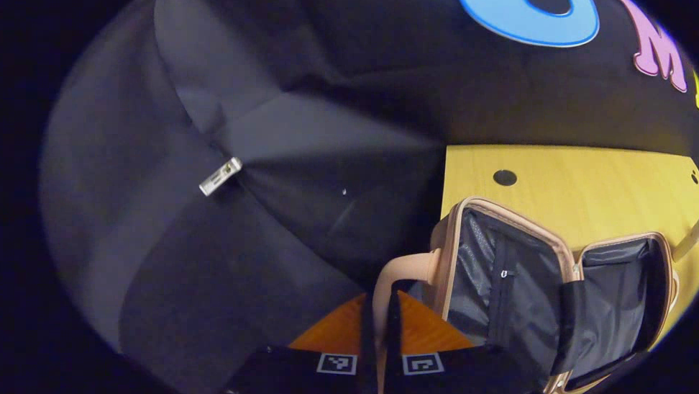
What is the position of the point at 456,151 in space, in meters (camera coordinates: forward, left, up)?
(0.554, -0.276, 0.135)

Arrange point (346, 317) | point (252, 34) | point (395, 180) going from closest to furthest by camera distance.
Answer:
point (346, 317), point (252, 34), point (395, 180)

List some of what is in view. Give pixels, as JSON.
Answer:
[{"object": "suitcase", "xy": [496, 271]}, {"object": "yellow-wood worktop", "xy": [592, 178]}]

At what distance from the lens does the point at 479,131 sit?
1.512ft

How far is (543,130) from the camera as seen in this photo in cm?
37.9

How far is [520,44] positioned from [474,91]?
153 mm

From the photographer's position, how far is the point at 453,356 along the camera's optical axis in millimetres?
58

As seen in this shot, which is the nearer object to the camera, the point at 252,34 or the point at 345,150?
the point at 252,34

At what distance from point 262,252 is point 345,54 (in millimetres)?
413

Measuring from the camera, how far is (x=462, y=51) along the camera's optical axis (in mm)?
284

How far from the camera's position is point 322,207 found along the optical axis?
1.646ft

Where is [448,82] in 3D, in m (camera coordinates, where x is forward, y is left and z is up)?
(0.352, -0.174, 0.241)

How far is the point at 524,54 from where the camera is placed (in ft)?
0.778

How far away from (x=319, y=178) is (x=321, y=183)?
13 millimetres

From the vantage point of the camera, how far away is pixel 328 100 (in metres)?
0.403

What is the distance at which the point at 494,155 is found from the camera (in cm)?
50.2

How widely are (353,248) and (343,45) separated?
1.641ft

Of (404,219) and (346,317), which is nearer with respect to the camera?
(346,317)
